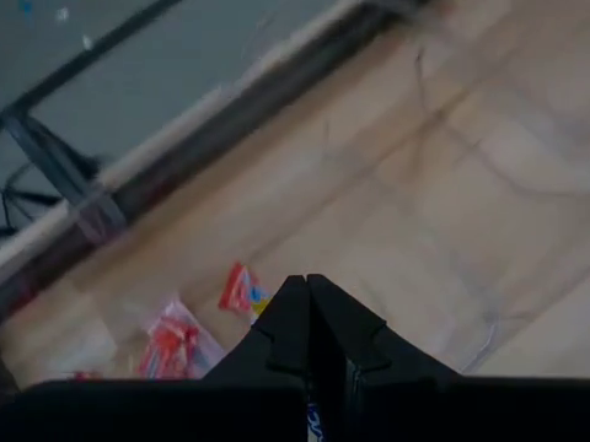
As far as I can tell, the spot at 181,251 is 23 centimeters from the camera.
The estimated depth of the spot at 577,235 from the camera is 22 centimeters.
The spot at 274,55 appears at a camera distance of 24 centimeters.
The straight-line distance between the spot at 198,314 and the spot at 543,362 is 18 centimeters.
Between the spot at 173,201 and the spot at 184,356, the one that comes first in depth is the spot at 184,356.
